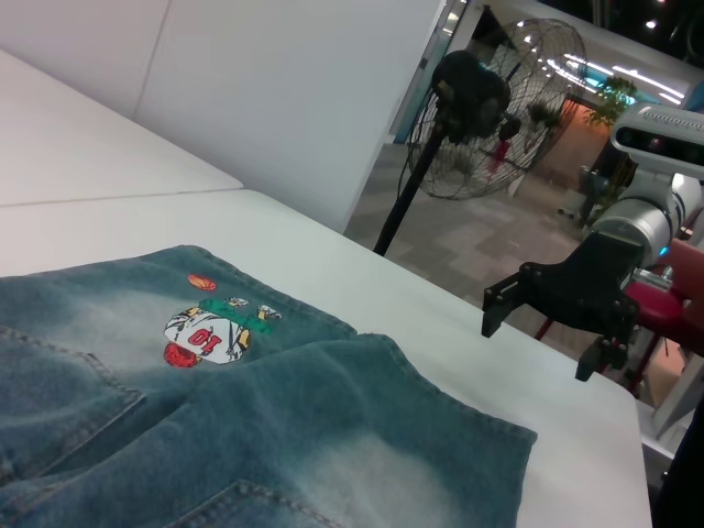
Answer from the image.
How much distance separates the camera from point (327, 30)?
Roughly 95.8 centimeters.

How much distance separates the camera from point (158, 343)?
Roughly 46.6 centimeters.

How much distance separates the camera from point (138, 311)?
Roughly 49.3 centimeters.

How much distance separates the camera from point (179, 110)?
Roughly 104.8 centimeters.

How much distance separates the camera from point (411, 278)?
Roughly 86.4 centimeters.

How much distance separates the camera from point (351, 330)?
Roughly 61.9 centimeters.

